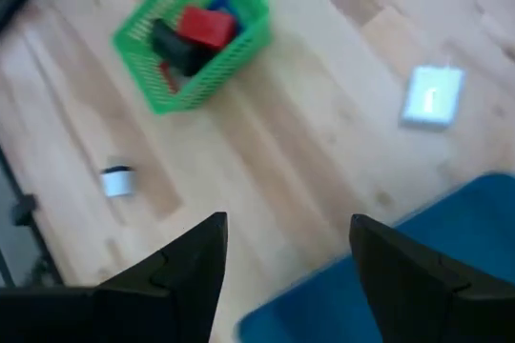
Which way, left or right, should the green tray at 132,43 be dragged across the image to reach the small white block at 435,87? right
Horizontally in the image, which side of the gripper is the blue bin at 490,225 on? right
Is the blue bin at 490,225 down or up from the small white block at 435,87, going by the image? down
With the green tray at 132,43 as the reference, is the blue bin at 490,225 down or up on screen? down
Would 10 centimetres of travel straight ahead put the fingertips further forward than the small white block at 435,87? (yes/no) no
